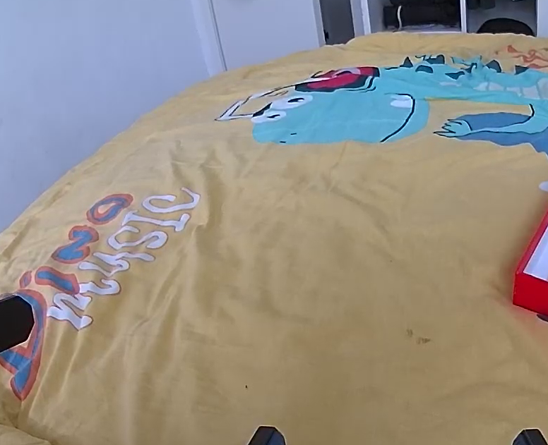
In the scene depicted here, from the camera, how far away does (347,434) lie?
0.848ft

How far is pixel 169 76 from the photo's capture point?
238.6cm

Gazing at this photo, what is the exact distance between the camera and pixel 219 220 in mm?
553

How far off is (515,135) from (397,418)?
1.546ft

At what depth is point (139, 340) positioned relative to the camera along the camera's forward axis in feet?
1.303

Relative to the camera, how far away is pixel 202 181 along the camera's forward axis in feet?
2.184

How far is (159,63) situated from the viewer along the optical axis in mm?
2314

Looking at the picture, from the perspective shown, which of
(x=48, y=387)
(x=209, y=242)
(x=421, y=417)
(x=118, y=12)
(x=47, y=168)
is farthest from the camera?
(x=118, y=12)

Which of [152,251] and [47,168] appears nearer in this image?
[152,251]

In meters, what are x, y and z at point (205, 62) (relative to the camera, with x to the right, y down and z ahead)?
(-0.475, -1.015, 2.622)

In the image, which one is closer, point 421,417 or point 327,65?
point 421,417

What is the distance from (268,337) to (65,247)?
43.9 cm

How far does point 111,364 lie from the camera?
0.382 m

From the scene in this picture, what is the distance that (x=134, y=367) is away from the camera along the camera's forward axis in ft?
1.206

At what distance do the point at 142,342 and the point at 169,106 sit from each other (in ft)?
3.197

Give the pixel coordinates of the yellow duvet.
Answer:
[318,337]

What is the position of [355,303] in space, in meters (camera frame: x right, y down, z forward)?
(0.070, 0.070, 0.364)

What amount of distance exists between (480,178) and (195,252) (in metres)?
0.344
